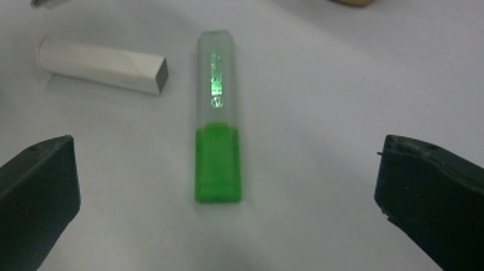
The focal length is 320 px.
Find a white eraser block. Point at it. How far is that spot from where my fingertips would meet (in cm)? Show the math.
Where the fingertips would meet: at (222, 145), depth ≈ 11.2 cm
White eraser block: at (129, 70), depth ≈ 19.8 cm
Forward = object depth - fingertip depth = 19.8 - 11.2 = 8.6 cm
Right of the fingertips ≈ -5.2 cm
Down from the fingertips ≈ -4.2 cm
Distance = √(forward² + right² + down²) = √(8.6² + (-5.2)² + (-4.2)²) = 10.9 cm
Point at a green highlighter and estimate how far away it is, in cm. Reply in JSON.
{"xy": [218, 167], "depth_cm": 16.3}
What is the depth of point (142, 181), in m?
0.177
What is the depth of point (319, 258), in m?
0.146
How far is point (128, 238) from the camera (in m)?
0.161
